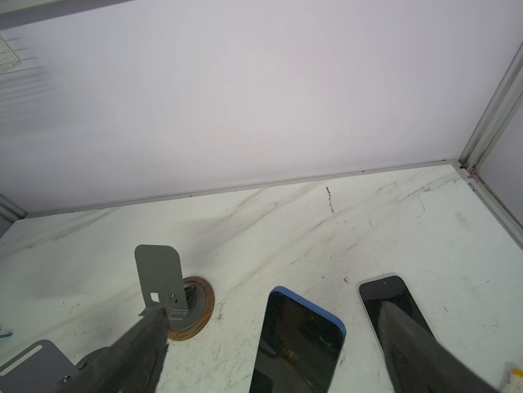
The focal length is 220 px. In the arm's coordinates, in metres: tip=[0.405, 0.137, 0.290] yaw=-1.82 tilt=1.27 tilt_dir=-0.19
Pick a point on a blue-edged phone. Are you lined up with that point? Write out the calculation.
Blue-edged phone: at (300, 340)
Going straight down, the gripper lands at: (301, 378)
Gap right in the picture ≈ 0.003 m
Gap up in the picture ≈ 0.021 m
Picture right, in the arm's axes = (cos(yaw), sin(yaw)) = (cos(-1.82), sin(-1.82)) = (-0.247, -0.969)
Picture up, in the arm's axes = (-sin(yaw), cos(yaw)) = (0.969, -0.247)
Move = gap right × picture right + gap up × picture up = 0.003 × (-0.247, -0.969) + 0.021 × (0.969, -0.247) = (0.020, -0.008) m
Goal = tip + move = (0.405, 0.137) + (0.020, -0.008) = (0.425, 0.129) m
Distance to move = √(0.020² + (-0.008)²) = 0.022 m
Lined up (within 0.02 m)? 0.022 ≥ 0.02, so no
